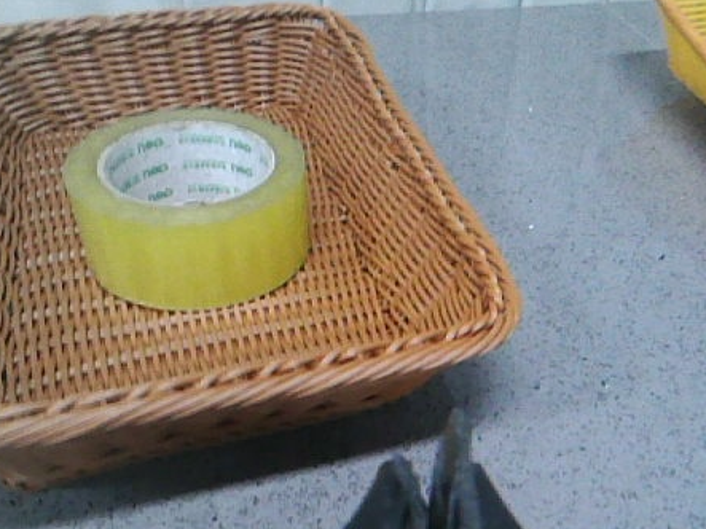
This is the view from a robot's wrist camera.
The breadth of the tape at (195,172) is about 103 mm.
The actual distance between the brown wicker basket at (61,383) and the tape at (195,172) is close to 140 mm.
